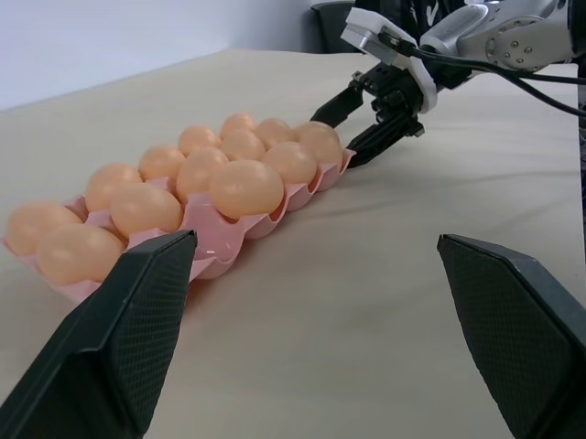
depth of the point at x=515, y=309: 6.9 cm.
3D distance between the point at x=223, y=133 and the point at x=538, y=58: 25.6 cm.
the point at x=538, y=58 distance from viewpoint: 27.2 cm.
which nearer the point at x=189, y=197 or the point at x=555, y=339: The point at x=555, y=339.
